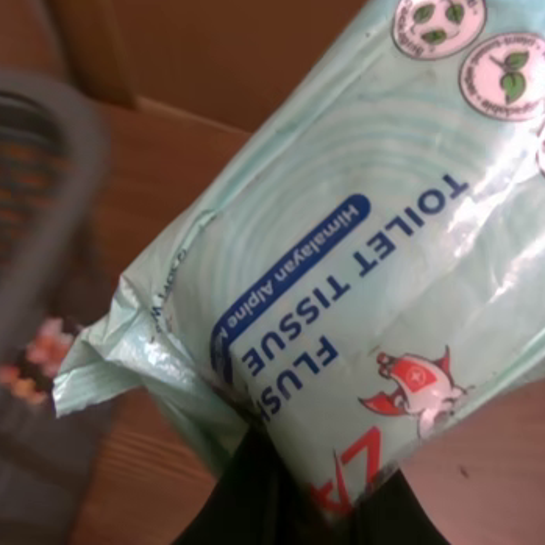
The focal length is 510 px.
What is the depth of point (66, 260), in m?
0.23
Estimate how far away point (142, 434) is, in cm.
45.5
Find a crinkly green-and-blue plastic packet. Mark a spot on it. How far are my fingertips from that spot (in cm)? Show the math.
Where the fingertips would meet: pixel (307, 444), depth ≈ 9.5 cm
Crinkly green-and-blue plastic packet: pixel (520, 177), depth ≈ 6.9 cm
Forward = object depth - fingertip depth = 6.9 - 9.5 = -2.6 cm
Right of the fingertips ≈ 2.9 cm
Down from the fingertips ≈ -4.6 cm
Total distance = sqrt(forward^2 + right^2 + down^2) = sqrt((-2.6)^2 + 2.9^2 + (-4.6)^2) = 6.0 cm
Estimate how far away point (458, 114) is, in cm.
7.1
